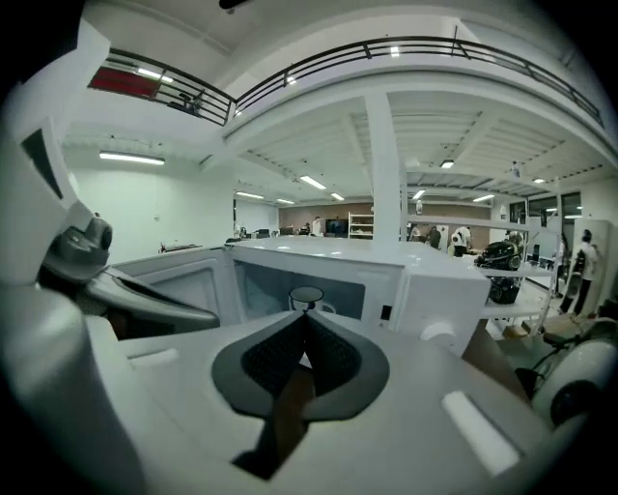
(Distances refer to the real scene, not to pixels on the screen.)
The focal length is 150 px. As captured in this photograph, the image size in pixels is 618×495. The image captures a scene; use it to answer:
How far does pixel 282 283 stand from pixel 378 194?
996 millimetres

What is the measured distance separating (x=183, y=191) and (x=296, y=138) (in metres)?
2.556

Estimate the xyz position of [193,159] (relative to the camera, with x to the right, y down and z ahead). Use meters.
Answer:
(-2.467, -1.801, 2.401)

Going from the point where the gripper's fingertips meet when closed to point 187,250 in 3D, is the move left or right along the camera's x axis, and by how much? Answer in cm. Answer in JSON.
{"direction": "left", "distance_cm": 20.2}

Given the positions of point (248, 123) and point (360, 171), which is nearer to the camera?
point (248, 123)

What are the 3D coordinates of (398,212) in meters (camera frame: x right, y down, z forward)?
(0.679, -0.232, 0.994)

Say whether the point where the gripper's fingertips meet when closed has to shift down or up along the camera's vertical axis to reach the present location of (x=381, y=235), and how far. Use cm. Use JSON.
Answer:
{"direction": "up", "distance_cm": 11.2}

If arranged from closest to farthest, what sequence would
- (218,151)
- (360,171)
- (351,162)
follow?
1. (218,151)
2. (351,162)
3. (360,171)

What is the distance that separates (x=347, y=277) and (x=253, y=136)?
88.14 inches

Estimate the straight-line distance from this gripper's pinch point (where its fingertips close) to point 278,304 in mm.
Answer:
366

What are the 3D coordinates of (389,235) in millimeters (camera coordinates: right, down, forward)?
(626, -58, 1044)

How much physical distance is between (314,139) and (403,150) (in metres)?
1.632

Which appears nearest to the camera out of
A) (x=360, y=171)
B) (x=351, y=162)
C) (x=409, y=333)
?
(x=409, y=333)

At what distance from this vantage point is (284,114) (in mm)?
1357

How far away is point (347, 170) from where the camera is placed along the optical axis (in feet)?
11.328

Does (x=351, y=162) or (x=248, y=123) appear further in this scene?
(x=351, y=162)

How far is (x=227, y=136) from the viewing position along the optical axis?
1897mm

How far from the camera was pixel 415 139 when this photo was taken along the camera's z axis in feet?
5.726

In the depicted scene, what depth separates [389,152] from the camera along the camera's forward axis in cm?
95.7

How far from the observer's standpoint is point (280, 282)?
46.5cm

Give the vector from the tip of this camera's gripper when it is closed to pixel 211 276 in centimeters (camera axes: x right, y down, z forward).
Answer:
(-18.4, 1.3, 14.9)

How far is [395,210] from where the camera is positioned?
100.2 centimetres

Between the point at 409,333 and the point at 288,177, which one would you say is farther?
the point at 288,177

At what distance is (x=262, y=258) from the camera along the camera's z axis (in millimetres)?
255

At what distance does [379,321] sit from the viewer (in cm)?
17.1

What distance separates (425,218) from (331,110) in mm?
1379

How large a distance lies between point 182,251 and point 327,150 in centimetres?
296.7
